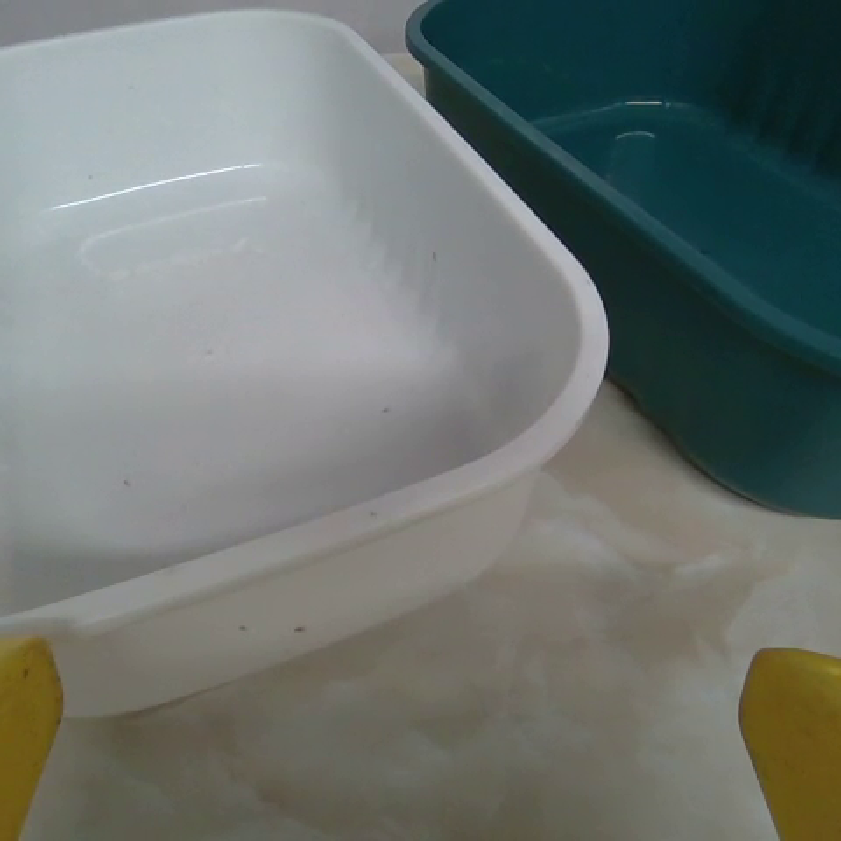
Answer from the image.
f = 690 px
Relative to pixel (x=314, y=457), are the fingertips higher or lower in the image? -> Lower
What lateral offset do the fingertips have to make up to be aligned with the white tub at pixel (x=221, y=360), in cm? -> 5.9 cm to the left
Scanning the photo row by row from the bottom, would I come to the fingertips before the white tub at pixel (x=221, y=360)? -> Yes
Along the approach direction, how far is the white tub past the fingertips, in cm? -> Around 14.3 cm
